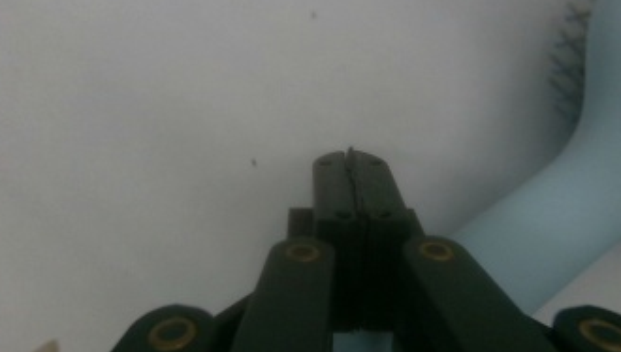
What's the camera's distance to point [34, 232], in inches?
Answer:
4.7 in.
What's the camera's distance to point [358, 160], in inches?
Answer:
4.1 in.
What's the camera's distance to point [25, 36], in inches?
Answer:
4.6 in.
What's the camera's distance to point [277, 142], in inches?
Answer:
4.5 in.
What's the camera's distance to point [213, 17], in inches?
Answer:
4.5 in.
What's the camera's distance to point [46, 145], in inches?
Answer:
4.7 in.
